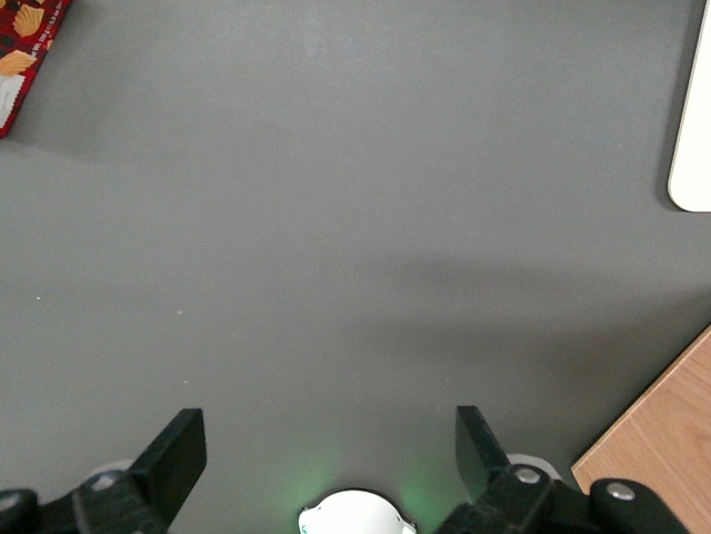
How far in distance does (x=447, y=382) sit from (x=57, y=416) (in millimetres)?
613

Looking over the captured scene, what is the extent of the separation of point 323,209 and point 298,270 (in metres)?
0.089

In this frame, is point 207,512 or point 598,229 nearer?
point 598,229

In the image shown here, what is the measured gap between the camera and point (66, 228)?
22.82 inches

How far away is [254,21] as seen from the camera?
483 mm

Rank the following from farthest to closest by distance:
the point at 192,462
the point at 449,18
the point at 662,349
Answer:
the point at 662,349, the point at 449,18, the point at 192,462

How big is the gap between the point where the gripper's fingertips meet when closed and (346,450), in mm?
538

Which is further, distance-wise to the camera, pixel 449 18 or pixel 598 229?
pixel 598 229

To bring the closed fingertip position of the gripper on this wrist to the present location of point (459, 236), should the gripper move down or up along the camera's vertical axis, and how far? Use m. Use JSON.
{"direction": "up", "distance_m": 0.098}

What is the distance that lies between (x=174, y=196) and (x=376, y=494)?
1.753 ft

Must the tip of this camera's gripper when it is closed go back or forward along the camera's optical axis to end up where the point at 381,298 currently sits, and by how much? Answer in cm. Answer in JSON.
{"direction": "forward", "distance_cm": 41.1}

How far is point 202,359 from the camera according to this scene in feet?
2.056

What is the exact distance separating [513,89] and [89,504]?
0.522m

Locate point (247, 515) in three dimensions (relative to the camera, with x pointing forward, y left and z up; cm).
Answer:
(71.3, 18.6, -40.4)

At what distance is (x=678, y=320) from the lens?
0.549 metres

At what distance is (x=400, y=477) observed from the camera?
2.177 feet

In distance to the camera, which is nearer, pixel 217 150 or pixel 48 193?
pixel 217 150

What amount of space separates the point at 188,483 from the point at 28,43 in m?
0.581

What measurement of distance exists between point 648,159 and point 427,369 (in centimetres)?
37.3

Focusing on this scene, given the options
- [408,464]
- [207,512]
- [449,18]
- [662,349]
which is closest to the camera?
[449,18]

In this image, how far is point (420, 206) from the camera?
532 mm

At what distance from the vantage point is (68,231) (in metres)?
0.581

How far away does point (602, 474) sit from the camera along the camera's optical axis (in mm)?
567

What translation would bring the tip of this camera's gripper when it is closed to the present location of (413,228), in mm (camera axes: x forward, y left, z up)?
(378, -81, 108)

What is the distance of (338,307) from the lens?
0.583 metres

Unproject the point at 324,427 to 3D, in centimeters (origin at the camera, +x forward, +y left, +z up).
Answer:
(64.6, 5.1, -23.2)

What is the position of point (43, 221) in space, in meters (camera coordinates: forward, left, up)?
(0.579, 0.426, 0.069)
